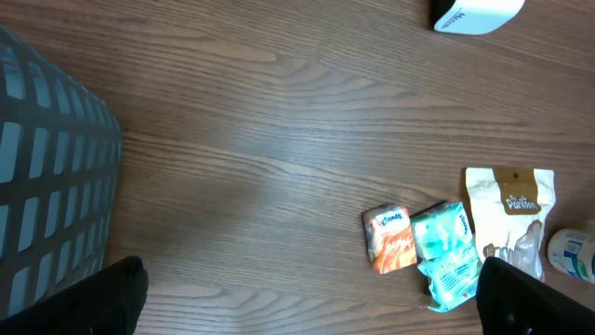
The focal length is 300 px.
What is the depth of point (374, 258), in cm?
37.2
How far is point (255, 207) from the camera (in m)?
0.36
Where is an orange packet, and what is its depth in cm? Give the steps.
Location: (390, 238)
Edge pixels: (382, 206), (395, 269)
Size in the image = sqrt((395 - 382)**2 + (269 - 206)**2) = 64 px
True size ~ 7.8 cm
Depth = focal length * true size / size in the image = 300 * 7.8 / 64 = 36.6 cm
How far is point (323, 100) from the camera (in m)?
0.37
